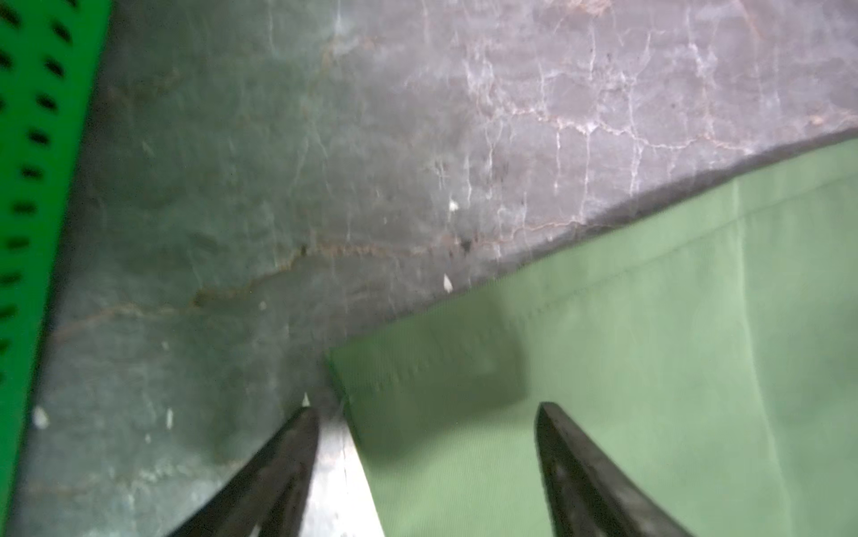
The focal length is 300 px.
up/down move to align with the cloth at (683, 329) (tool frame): 15 millimeters up
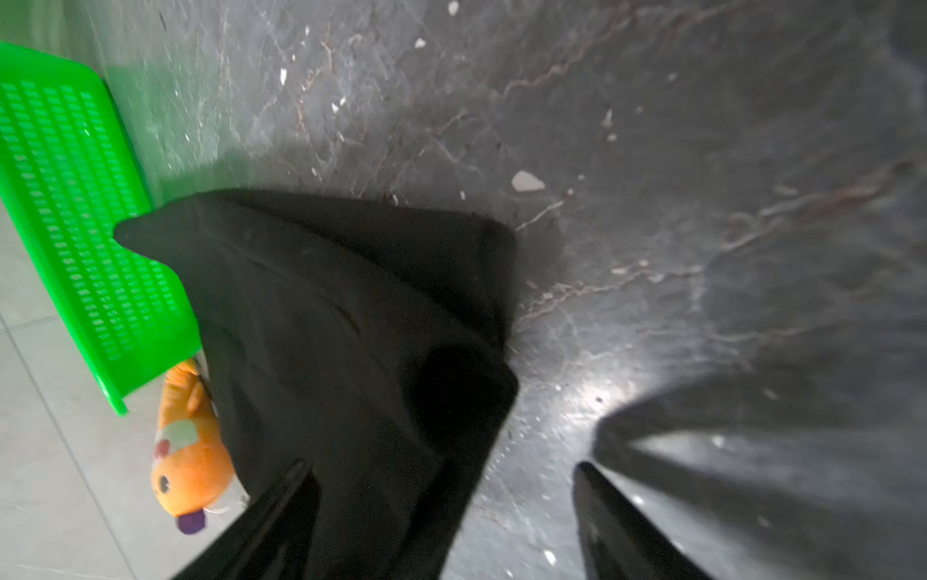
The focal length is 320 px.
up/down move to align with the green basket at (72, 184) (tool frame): 35 millimeters up
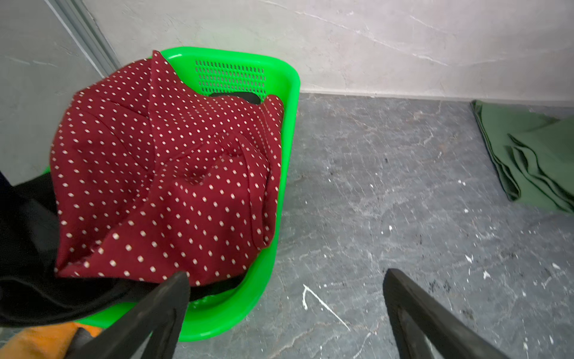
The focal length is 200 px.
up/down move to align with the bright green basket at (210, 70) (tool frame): 77 millimeters up
